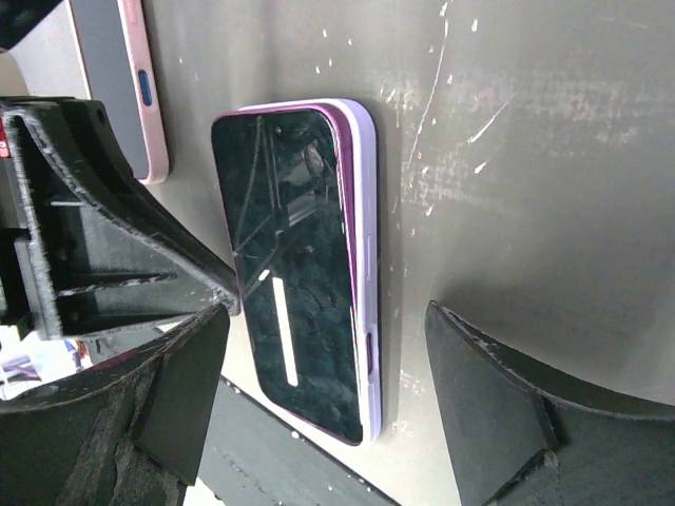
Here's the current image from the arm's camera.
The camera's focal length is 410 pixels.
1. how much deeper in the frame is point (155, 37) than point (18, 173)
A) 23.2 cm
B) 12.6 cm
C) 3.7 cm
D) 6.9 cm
D
